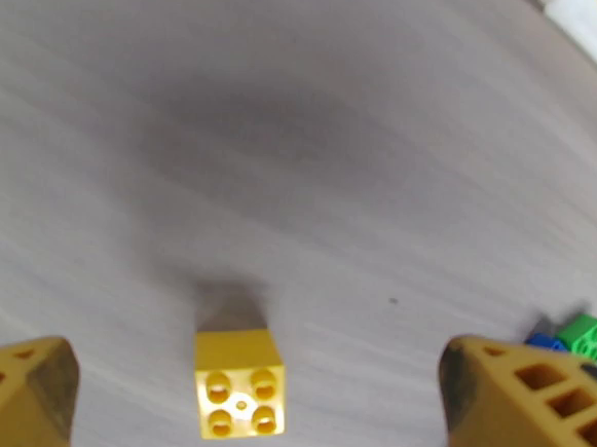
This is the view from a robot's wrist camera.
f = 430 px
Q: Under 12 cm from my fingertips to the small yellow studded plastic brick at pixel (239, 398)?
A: yes
